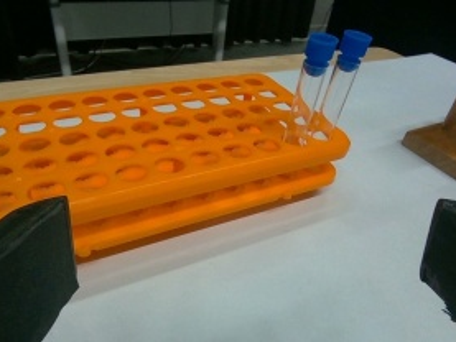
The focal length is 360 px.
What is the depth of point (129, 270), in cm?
20.8
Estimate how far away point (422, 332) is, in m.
0.194
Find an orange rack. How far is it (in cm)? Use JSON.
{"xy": [163, 155], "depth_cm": 21.4}
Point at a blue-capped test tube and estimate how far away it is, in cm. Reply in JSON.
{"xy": [321, 45], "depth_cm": 19.3}
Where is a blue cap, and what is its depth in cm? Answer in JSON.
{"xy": [356, 41], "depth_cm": 20.2}
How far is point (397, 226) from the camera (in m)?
0.259
